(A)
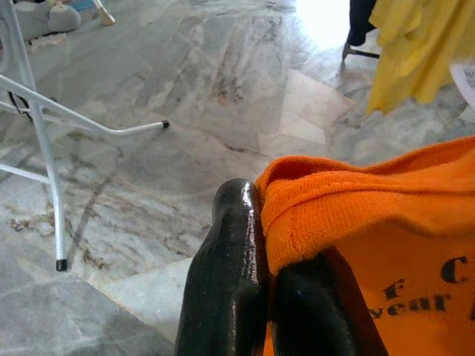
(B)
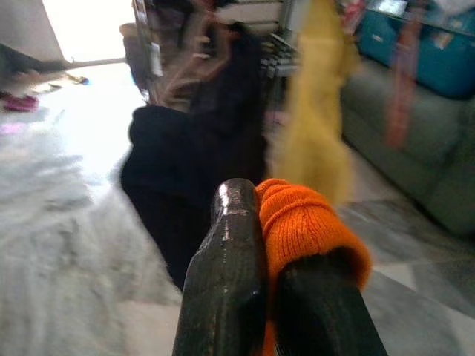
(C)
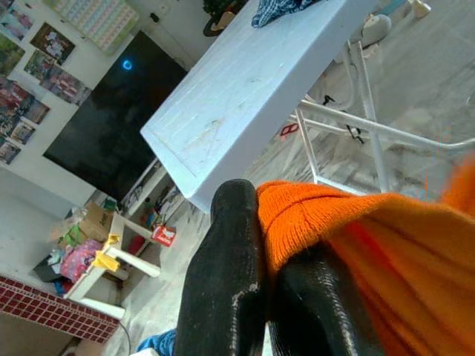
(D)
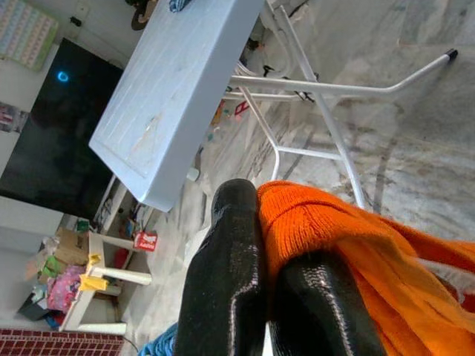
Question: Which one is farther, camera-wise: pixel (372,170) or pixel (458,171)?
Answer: pixel (372,170)

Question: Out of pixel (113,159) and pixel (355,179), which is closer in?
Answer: pixel (113,159)

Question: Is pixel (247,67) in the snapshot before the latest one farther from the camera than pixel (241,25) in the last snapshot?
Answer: yes

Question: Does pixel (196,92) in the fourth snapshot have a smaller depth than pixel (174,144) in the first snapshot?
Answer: yes

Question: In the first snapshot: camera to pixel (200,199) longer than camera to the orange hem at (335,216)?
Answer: yes

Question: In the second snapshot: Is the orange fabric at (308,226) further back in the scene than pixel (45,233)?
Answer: no

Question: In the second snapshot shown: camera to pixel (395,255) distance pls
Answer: ~39.0 inches

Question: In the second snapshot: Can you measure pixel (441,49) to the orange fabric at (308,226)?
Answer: ~44.7 inches

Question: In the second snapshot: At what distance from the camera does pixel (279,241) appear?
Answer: ~2.5 inches

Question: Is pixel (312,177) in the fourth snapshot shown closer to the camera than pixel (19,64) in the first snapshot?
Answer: no

